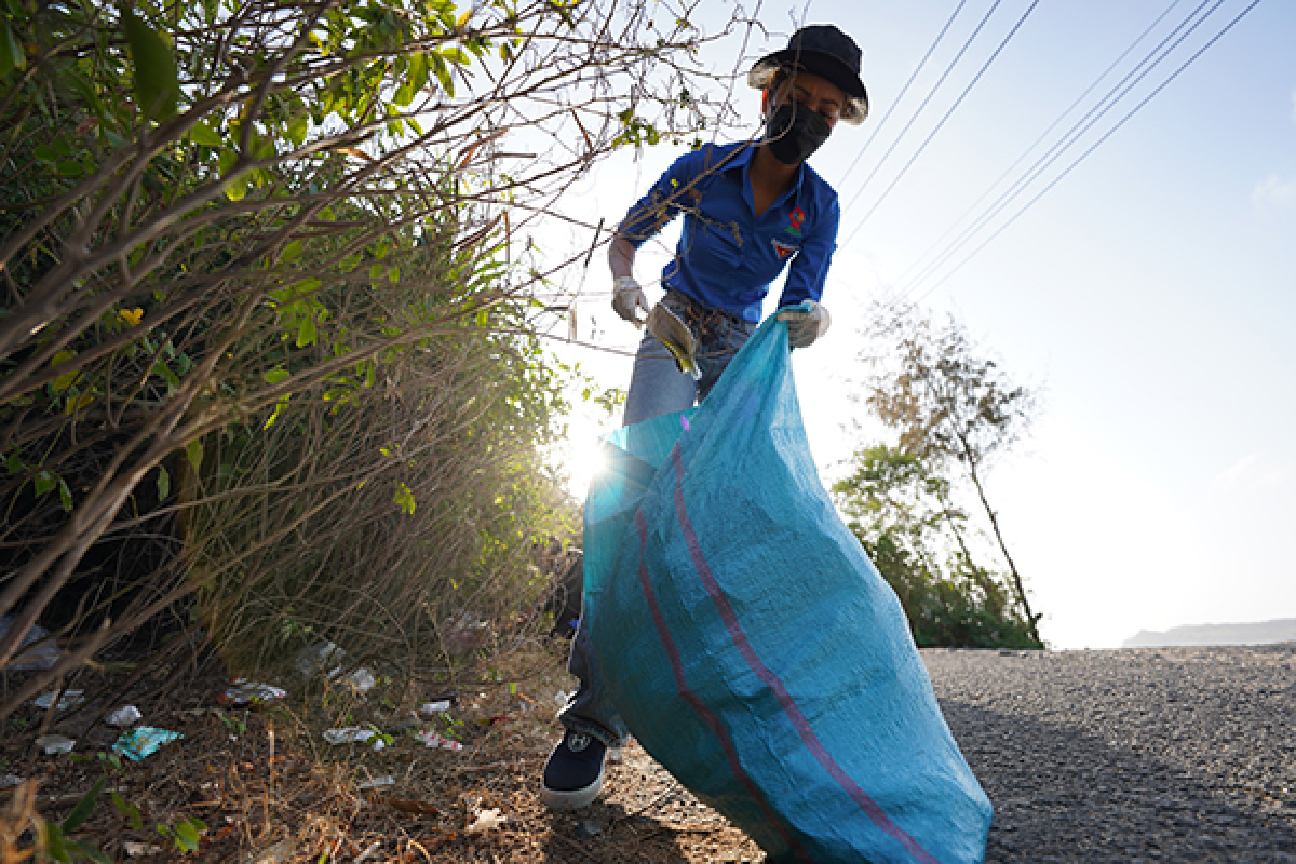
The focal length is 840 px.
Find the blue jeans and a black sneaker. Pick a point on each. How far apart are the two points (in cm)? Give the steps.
Blue jeans: at (649, 405), depth ≈ 194.6 cm
Black sneaker: at (573, 772), depth ≈ 174.7 cm
Offset in the image plane ≈ 78.9 cm
Depth offset = 194.6 - 174.7 = 19.9 cm
Total distance = √(offset in the image plane² + depth offset²) = √(78.9² + 19.9²) = 81.4 cm
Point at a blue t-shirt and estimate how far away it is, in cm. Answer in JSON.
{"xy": [737, 232], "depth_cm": 193.1}
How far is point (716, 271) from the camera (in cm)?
207.2
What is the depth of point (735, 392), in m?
1.53
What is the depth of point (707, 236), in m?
2.04
